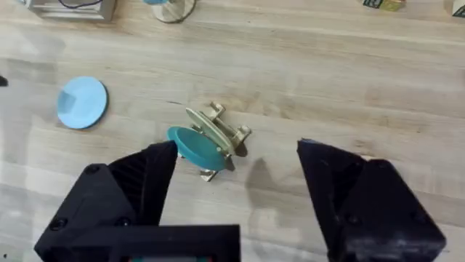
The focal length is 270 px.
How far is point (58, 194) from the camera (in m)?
0.54
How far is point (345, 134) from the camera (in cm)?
48.3
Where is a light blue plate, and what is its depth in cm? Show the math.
Position in the image: (83, 97)
Opposite edges: (82, 76), (82, 128)
Size in the image = 128 − 76 = 52 px
Real size ≈ 11.6 cm
Distance from the camera = focal length × real size / size in the image = 270 × 11.6 / 52 = 60.2 cm
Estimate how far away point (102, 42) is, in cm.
59.5
